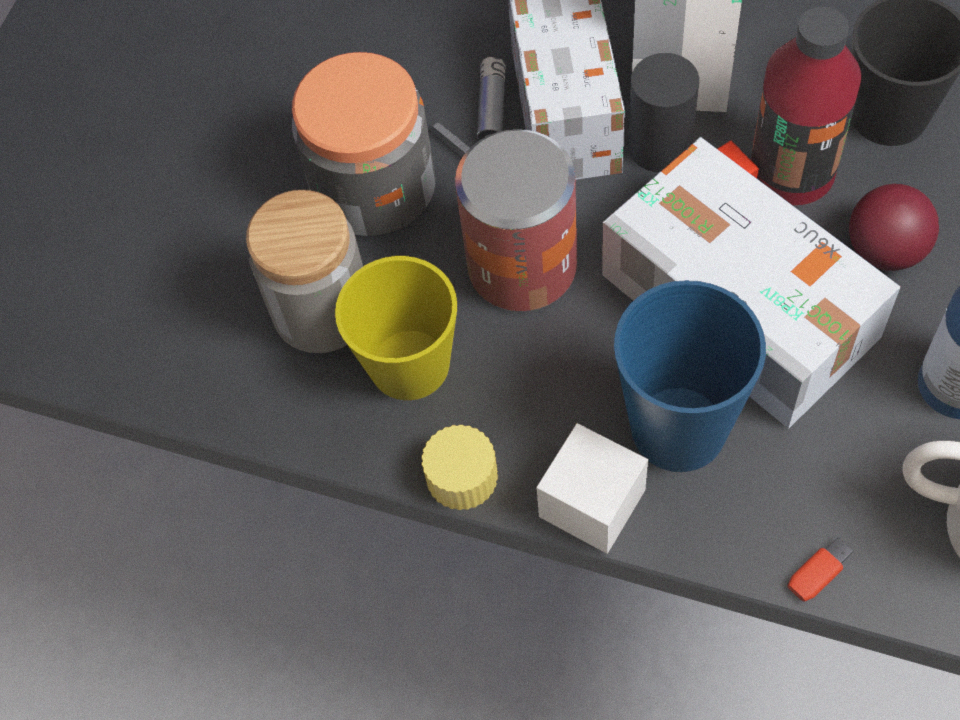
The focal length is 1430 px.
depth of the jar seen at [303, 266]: 0.868 meters
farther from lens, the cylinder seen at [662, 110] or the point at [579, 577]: The point at [579, 577]
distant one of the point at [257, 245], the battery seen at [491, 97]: The battery seen at [491, 97]
